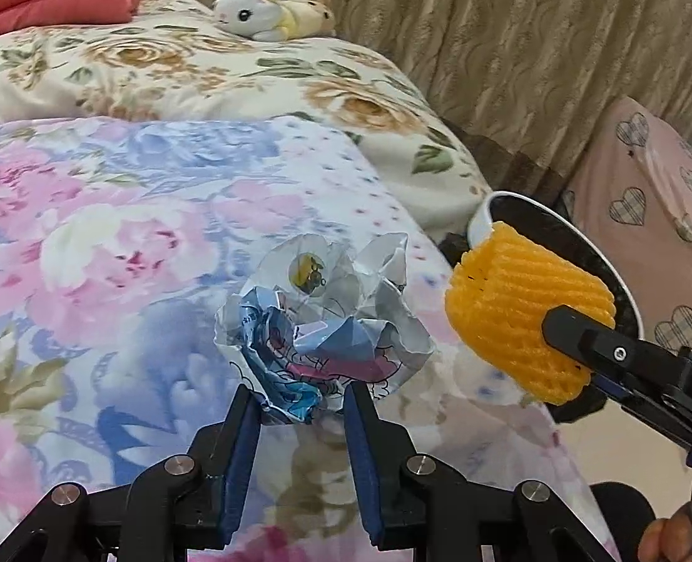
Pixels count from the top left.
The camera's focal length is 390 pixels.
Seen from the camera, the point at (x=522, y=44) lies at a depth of 1.344 meters.
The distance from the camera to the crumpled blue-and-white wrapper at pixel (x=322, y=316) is 0.128 meters.
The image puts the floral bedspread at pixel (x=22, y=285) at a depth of 0.163 meters.
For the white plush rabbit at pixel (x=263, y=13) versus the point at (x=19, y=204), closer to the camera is the point at (x=19, y=204).
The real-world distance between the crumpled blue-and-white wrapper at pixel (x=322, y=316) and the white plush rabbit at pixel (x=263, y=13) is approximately 0.767 meters.
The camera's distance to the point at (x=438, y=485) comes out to 0.070 meters.
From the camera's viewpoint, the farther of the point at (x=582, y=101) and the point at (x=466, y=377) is the point at (x=582, y=101).
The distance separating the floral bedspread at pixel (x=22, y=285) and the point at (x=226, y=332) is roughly 0.153 meters.
